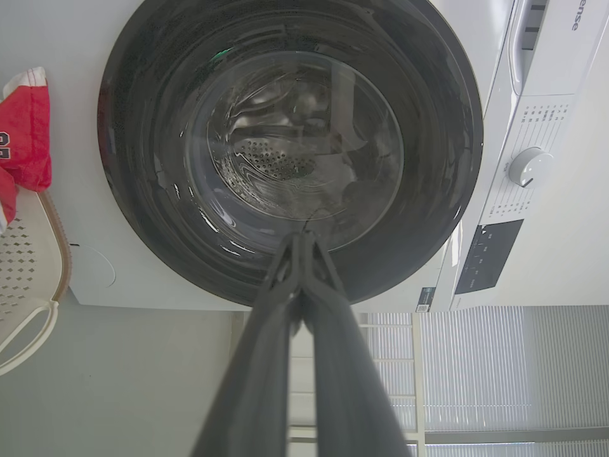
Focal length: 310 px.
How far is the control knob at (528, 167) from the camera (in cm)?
42.1
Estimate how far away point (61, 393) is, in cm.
60.9
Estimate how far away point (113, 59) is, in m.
0.344
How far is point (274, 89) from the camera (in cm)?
42.2
